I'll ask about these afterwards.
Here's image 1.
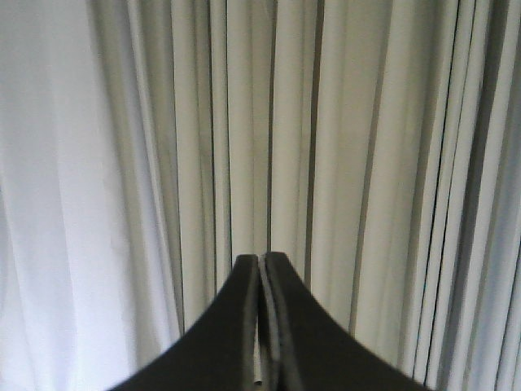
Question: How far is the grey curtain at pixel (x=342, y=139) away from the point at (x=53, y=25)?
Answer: About 71 centimetres.

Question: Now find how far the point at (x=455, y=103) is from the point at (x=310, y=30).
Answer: About 37 centimetres.

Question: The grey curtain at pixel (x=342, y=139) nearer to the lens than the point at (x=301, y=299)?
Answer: No.

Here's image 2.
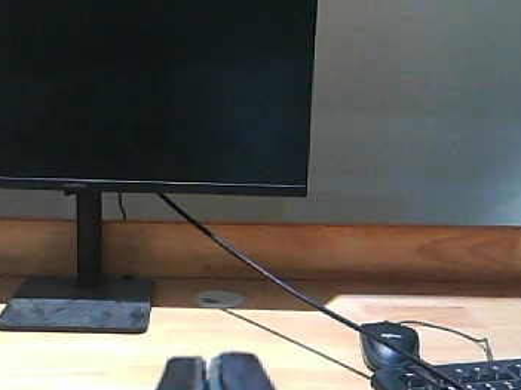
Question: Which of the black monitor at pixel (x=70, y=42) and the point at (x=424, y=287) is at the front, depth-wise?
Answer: The black monitor at pixel (x=70, y=42).

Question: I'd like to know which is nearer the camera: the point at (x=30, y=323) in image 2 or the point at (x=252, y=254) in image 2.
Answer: The point at (x=30, y=323) in image 2.

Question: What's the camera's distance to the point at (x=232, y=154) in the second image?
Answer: About 84 centimetres.

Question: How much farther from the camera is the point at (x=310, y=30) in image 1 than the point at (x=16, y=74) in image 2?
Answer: 15 centimetres.

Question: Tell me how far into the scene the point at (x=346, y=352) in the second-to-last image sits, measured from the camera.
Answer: About 7 centimetres.

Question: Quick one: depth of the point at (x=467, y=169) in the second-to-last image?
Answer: About 100 centimetres.

